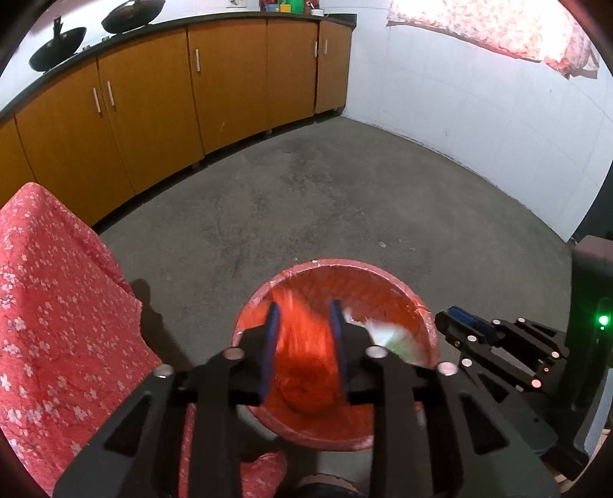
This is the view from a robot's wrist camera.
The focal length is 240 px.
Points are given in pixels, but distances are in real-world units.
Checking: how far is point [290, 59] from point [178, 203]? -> approximately 38.2 inches
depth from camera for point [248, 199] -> approximately 36.0 inches
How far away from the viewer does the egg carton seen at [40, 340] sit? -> I don't see an egg carton.
